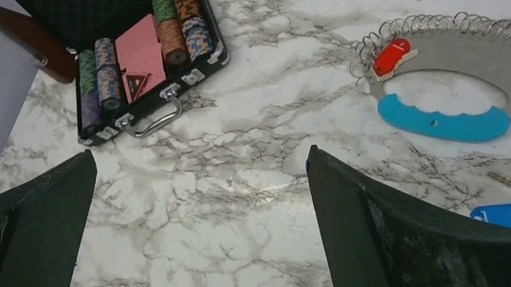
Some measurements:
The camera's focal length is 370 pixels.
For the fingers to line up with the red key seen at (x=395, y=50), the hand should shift 8 in to the right.
